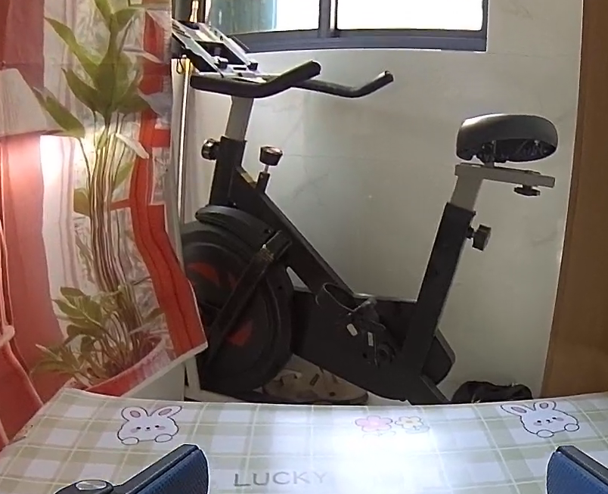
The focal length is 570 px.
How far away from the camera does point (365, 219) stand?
1554mm

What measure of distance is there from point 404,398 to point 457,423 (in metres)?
0.686

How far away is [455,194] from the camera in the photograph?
1.113m

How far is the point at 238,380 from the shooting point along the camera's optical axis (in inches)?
57.07

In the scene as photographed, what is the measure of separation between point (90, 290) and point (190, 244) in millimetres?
335

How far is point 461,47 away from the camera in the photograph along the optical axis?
1332mm

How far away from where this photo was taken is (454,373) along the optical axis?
1494 millimetres

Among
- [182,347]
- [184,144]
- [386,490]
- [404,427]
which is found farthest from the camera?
[184,144]

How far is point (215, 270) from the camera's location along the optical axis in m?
1.423

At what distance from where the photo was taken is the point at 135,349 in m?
1.224

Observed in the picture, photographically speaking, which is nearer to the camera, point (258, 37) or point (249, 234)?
point (249, 234)

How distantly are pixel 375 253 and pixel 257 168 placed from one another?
42.1cm

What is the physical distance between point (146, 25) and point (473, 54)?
0.771 m

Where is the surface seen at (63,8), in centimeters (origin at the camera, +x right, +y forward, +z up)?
(-47.1, 95.6, 46.7)

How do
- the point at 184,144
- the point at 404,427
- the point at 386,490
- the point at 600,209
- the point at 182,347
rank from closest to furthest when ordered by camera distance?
the point at 386,490
the point at 404,427
the point at 600,209
the point at 182,347
the point at 184,144

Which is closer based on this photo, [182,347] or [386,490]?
[386,490]

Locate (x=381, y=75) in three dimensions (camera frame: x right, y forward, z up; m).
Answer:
(0.177, 1.316, 0.417)

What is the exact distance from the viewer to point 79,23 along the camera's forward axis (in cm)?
100.3

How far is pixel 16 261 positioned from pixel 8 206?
106 millimetres

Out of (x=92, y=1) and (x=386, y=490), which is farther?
(x=92, y=1)

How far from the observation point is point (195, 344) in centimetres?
137.9

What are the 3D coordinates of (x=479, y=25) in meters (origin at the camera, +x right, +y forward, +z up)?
(0.458, 1.421, 0.621)

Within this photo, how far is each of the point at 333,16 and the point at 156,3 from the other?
0.602 m
